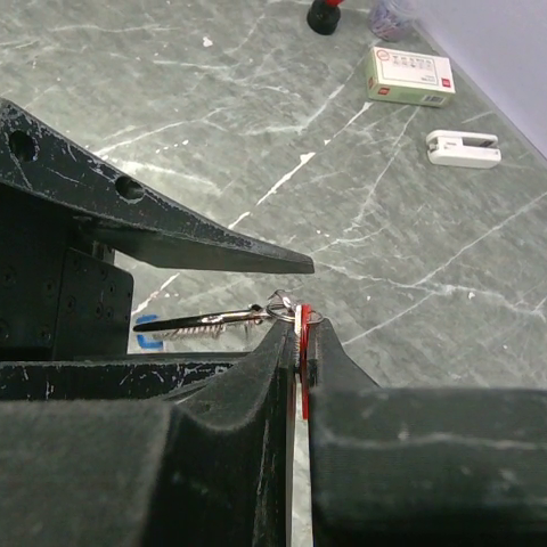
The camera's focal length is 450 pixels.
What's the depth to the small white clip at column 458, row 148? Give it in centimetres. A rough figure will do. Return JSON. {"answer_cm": 57}
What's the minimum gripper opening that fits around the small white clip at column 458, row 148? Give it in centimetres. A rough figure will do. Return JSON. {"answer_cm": 4}
